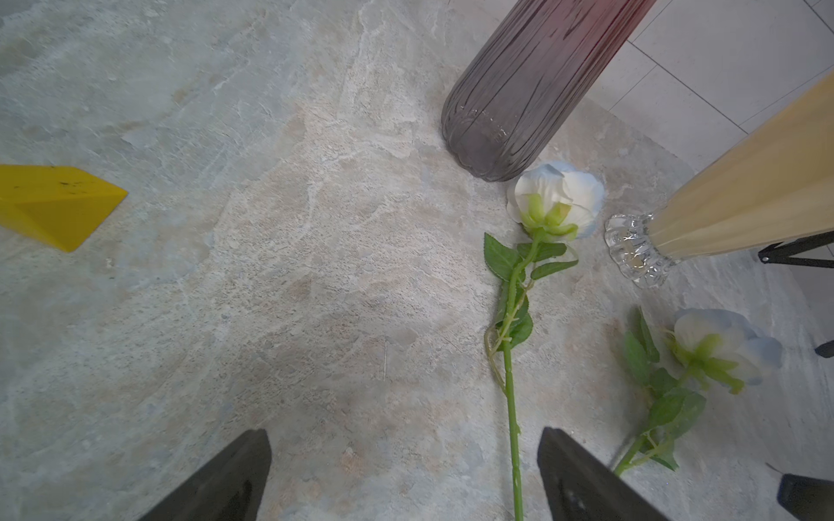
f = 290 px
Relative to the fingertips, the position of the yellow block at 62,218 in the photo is higher.
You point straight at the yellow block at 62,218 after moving 15.7 cm left and 4.9 cm up.
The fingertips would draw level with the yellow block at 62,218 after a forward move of 6.7 cm.
